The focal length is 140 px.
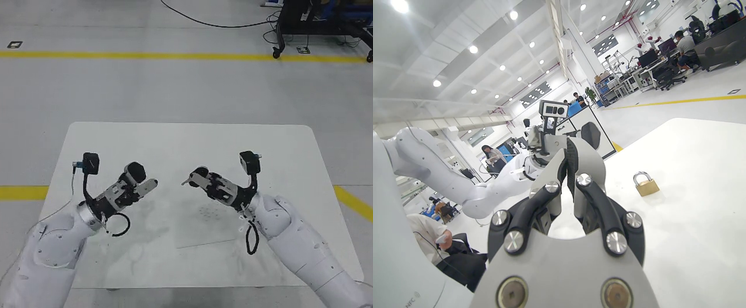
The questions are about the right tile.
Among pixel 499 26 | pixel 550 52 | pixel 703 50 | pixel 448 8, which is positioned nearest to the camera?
pixel 448 8

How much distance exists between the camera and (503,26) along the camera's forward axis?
3243 mm

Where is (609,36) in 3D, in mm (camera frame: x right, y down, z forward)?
(2071, -4836, 5935)

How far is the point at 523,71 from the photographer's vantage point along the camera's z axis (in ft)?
17.619

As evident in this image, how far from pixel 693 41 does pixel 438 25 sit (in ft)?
17.864

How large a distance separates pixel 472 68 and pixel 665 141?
4940mm

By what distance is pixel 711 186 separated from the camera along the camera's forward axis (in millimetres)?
245

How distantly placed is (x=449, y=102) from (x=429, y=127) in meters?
0.982

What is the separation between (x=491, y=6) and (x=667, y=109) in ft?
13.274

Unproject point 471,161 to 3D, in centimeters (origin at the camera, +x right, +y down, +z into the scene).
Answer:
(-311.3, 51.5, 467.5)

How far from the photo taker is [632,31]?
579.2 cm

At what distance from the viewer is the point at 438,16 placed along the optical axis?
221.5cm

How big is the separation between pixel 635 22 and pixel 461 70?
7040 mm

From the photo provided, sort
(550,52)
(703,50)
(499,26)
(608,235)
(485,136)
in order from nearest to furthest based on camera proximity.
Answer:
1. (608,235)
2. (703,50)
3. (499,26)
4. (550,52)
5. (485,136)

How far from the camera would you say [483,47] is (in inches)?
133.90

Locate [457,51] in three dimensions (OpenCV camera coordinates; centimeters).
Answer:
(-247.0, -224.0, 308.8)

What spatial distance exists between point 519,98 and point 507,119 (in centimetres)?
109.6

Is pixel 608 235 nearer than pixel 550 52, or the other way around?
pixel 608 235

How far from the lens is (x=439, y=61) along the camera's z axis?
2.994m

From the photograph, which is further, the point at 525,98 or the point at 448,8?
the point at 525,98

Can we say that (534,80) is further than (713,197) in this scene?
Yes

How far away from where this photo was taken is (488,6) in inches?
102.85

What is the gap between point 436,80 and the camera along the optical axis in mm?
3393
